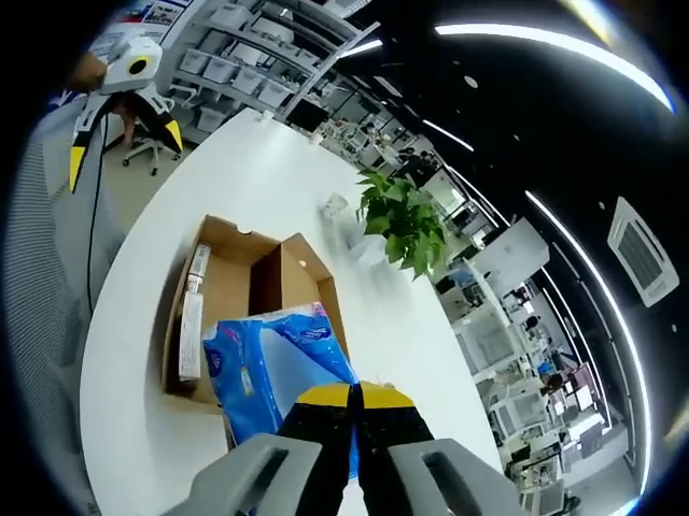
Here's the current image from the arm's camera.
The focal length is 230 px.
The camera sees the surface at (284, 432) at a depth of 0.06 m.
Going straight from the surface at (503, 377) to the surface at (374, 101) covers 7.00 m.
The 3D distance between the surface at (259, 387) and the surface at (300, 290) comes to 0.30 m.
